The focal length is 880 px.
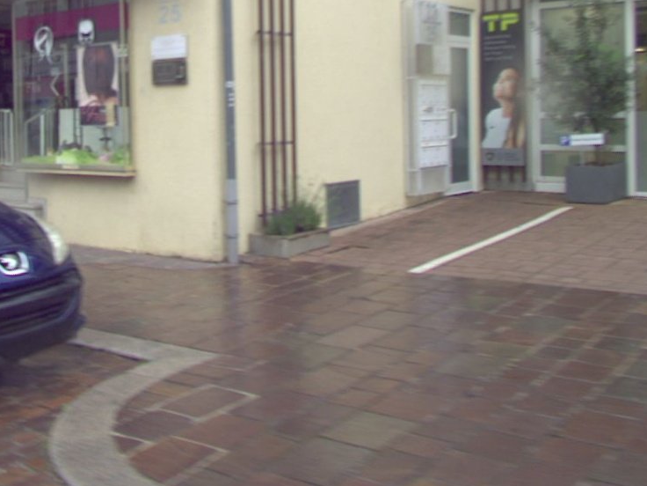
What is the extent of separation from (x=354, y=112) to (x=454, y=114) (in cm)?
218

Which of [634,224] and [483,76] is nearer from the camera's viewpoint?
[634,224]

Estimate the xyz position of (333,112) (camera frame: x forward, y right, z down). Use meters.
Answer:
(10.08, 0.11, -1.42)

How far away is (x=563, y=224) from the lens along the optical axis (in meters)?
10.6

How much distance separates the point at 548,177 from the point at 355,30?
4272 millimetres

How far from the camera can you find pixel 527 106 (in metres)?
13.1

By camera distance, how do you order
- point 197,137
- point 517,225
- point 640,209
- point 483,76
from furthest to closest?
point 483,76
point 640,209
point 517,225
point 197,137

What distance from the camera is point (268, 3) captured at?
874cm

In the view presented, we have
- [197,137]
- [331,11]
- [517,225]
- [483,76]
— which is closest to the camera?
[197,137]

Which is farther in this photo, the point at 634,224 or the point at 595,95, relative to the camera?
the point at 595,95

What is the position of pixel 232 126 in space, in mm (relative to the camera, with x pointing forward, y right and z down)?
(8539, -869, -1084)

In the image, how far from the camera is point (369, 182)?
10808mm

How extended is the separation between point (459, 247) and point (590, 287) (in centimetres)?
193

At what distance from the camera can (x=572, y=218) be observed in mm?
10798

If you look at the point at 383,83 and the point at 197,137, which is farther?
the point at 383,83

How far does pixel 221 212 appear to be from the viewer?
856 centimetres

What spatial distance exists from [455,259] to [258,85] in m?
2.45

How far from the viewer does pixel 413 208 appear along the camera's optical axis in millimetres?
11718

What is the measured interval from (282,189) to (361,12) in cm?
267

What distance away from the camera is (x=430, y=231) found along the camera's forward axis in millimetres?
10356

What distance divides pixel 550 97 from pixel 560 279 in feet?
17.7

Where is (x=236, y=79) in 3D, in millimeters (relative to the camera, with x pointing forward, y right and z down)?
(8357, -811, -1505)

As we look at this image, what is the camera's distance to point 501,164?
44.1 feet
